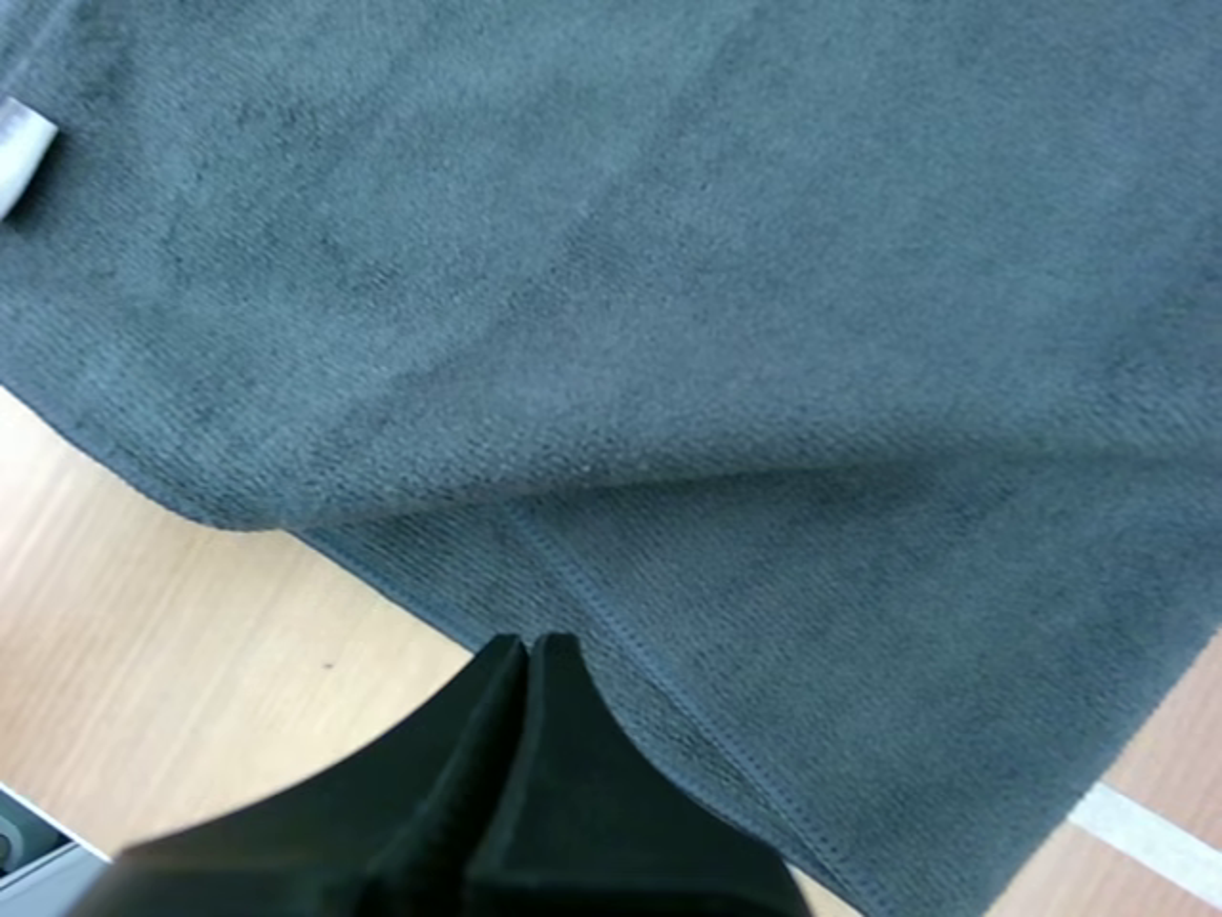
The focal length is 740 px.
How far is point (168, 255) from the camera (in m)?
0.188
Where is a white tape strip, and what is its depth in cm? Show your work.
Position in the image: (1159, 845)
Endpoints: (1144, 863), (1168, 822)
Span in the image = √((1168 − 1144)² + (863 − 822)²) = 48 px
Actual span ≈ 1.2 cm
Distance from the camera = focal length × actual span / span in the image = 740 × 1.2 / 48 = 18.5 cm
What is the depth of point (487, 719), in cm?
8.5
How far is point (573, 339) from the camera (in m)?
0.181
